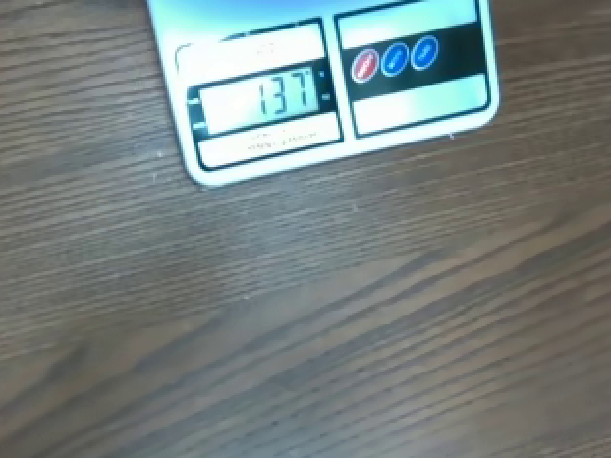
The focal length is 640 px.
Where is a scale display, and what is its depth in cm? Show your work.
Location: (277, 97)
Edge pixels: (205, 112), (314, 88)
Apparent span = √((314 - 205)² + (112 - 88)²) = 112 px
True span ≈ 5.1 cm
Depth = focal length × true span / apparent span = 640 × 5.1 / 112 = 29.1 cm
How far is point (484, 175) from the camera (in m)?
0.322
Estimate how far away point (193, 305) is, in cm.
31.4
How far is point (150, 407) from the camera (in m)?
0.316
